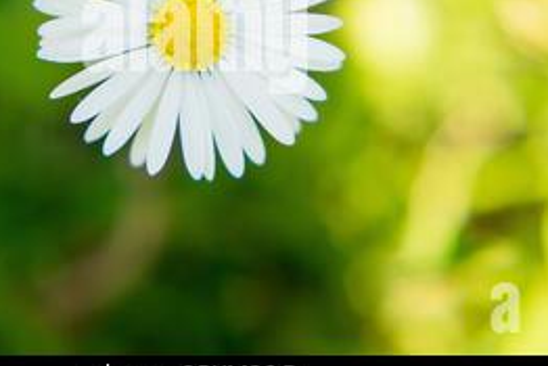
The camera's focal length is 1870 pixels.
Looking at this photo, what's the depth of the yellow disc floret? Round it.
15 cm

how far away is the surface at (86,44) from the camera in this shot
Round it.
13 cm

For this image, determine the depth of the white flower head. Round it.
15 cm

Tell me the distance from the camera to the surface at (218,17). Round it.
14 cm

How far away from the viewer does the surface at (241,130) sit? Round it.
14 cm

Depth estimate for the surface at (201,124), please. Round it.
14 cm

